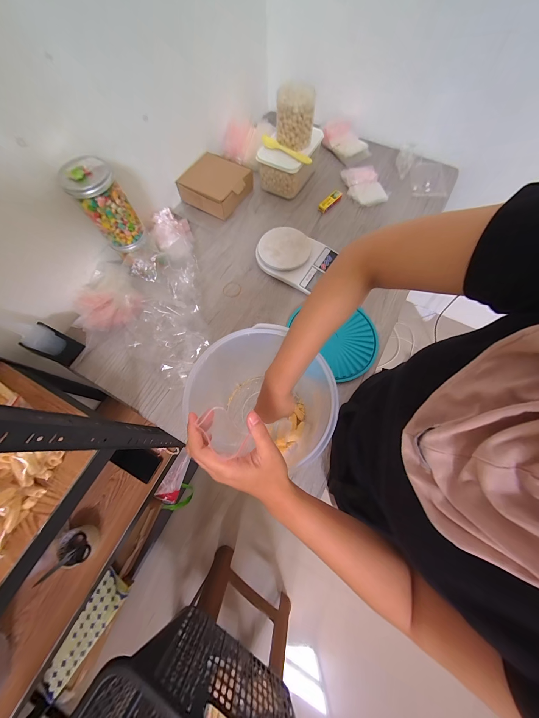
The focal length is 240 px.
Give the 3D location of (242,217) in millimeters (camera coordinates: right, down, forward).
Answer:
(-78, -415, 701)

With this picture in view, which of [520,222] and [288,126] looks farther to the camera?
[288,126]

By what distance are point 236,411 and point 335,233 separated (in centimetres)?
57.1

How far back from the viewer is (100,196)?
1.456 ft

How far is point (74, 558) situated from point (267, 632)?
0.975 meters

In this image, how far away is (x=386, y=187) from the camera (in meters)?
0.720

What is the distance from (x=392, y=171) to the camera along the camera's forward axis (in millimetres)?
733

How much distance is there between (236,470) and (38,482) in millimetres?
371

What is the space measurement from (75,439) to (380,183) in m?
0.959

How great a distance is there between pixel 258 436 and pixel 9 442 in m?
0.273

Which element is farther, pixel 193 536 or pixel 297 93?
pixel 193 536

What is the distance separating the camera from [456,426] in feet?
0.588

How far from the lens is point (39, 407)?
0.428 metres

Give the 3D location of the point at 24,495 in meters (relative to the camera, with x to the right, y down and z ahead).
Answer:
(-0.369, 0.206, 0.360)

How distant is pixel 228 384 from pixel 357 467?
29.4cm

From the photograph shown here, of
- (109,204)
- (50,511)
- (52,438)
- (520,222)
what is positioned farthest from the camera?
(109,204)

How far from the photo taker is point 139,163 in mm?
806

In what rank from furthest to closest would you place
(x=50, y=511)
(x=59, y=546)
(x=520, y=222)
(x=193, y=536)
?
1. (x=193, y=536)
2. (x=59, y=546)
3. (x=50, y=511)
4. (x=520, y=222)

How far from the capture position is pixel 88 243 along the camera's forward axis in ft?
1.818

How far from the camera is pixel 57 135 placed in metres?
0.426

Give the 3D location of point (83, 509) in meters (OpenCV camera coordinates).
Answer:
(-0.537, 0.436, 0.691)

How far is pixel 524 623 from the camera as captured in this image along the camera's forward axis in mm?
144

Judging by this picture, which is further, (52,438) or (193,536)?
(193,536)
